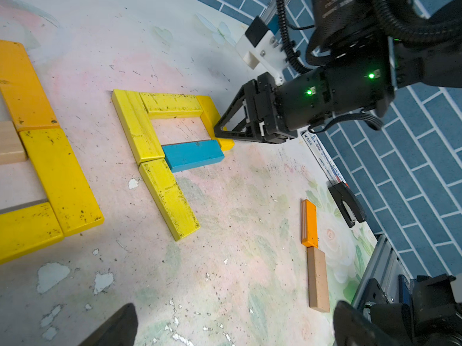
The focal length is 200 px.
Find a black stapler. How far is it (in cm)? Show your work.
Position in the image: (347, 203)
Edges: (337, 183), (358, 222)
Span in the image = √((358 - 337)² + (222 - 183)²) = 44 px
Real span ≈ 10.1 cm
Depth = focal length · real span / span in the image = 200 · 10.1 / 44 = 45.9 cm
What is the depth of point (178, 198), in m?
0.228
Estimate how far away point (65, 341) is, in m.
0.145
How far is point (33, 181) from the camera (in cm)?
16.9
